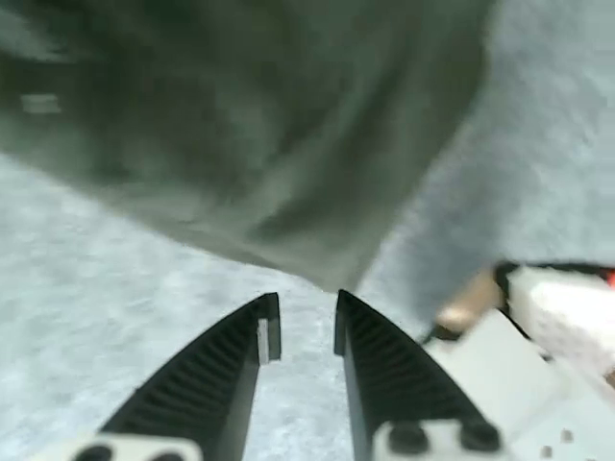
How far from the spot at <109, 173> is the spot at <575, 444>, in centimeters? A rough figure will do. 22 centimeters
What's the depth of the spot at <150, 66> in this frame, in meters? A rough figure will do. 0.14 meters
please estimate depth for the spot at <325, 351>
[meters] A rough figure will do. 0.21 meters
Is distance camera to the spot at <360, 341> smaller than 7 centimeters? no
